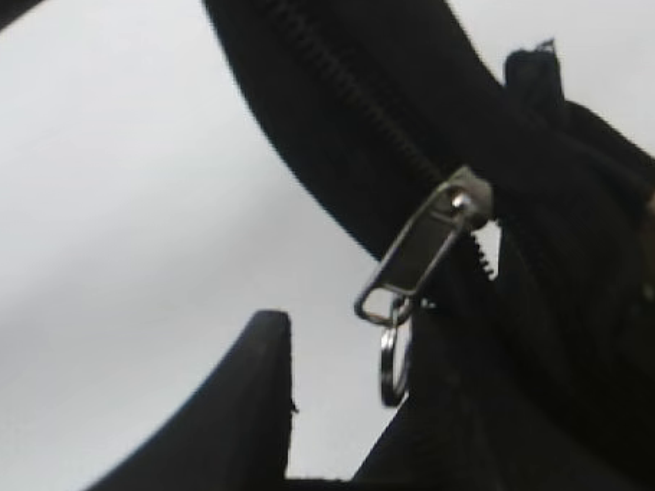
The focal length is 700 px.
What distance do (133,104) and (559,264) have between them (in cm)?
31.8

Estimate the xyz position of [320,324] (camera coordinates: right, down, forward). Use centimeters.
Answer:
(-0.3, 3.5, 31.1)

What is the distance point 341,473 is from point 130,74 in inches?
9.41

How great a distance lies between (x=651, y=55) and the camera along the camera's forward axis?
12.21 inches

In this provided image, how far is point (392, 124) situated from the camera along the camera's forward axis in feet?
0.32

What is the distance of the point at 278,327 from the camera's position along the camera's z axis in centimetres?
11.1

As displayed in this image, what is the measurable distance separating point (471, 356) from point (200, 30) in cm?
32.7

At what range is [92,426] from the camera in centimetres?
32.8

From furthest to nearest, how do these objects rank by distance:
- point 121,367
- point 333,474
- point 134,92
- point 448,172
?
1. point 134,92
2. point 121,367
3. point 333,474
4. point 448,172

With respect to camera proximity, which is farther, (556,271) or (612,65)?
(612,65)

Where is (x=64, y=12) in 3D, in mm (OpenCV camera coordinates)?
(-153, -136, 419)

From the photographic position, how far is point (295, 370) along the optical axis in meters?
0.31

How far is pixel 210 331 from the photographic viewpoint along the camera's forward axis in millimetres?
325

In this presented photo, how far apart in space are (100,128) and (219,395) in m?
0.32

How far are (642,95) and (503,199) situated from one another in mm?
240

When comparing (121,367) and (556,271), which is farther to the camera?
(121,367)

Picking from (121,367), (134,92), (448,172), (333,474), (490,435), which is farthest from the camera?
(134,92)

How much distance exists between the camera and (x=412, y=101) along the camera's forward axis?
0.314 feet

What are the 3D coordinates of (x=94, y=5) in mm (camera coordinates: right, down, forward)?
(-134, -139, 414)

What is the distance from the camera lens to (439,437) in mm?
98

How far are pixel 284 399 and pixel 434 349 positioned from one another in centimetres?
2.4

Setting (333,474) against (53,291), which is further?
(53,291)

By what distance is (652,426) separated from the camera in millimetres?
111
